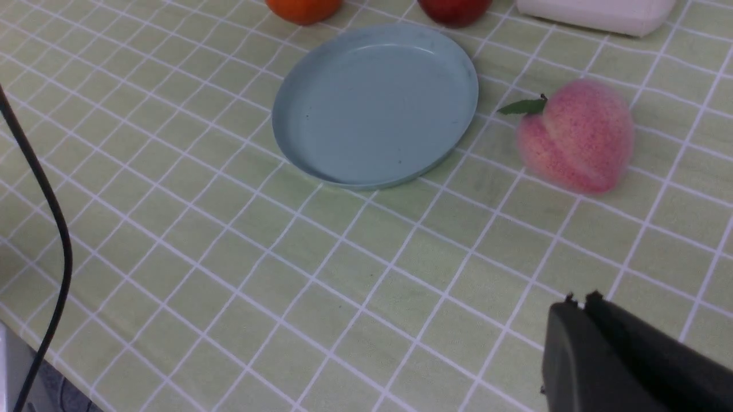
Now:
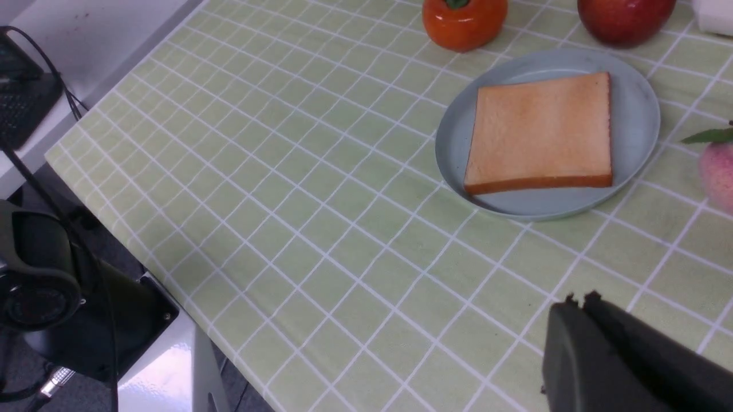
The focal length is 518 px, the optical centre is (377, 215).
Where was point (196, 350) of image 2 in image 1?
[7, 355]
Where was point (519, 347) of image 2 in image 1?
[362, 317]
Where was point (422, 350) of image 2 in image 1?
[266, 330]
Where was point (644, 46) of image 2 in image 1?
[472, 26]
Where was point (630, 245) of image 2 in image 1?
[460, 212]
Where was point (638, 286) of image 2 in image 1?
[467, 250]
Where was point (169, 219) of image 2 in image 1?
out of view
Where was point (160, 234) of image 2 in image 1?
out of view
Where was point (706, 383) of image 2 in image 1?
on the gripper
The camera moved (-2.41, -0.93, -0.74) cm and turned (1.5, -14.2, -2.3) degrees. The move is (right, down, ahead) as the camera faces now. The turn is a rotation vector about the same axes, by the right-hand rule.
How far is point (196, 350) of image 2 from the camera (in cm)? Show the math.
Match in image 1: (7, 355)
Lens distortion: small
Corrected for the turn = (7, 355) rotated by (-1.5, 14.2, 2.3) degrees = (168, 340)
Parallax in x = 168 − 196 = -28 px
Pixels from centre = 168 − 377 = -209 px
Depth = (focal length × move right − pixels from centre × move ahead) / parallax = (518 × (-2.41) − (-209) × (-0.74)) / (-28) = (-1248.38 − 154.66) / (-28) = -1403.04 / (-28) = 50.1 cm
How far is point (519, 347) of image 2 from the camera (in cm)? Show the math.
Match in image 1: (362, 317)
Lens distortion: small
Corrected for the turn = (362, 317) rotated by (-1.5, 14.2, 2.3) degrees = (488, 336)
Parallax in x = 488 − 519 = -31 px
Pixels from centre = 488 − 377 = 111 px
Depth = (focal length × move right − pixels from centre × move ahead) / parallax = (518 × (-2.41) − 111 × (-0.74)) / (-31) = (-1248.38 − (-82.14)) / (-31) = -1166.24 / (-31) = 37.6 cm
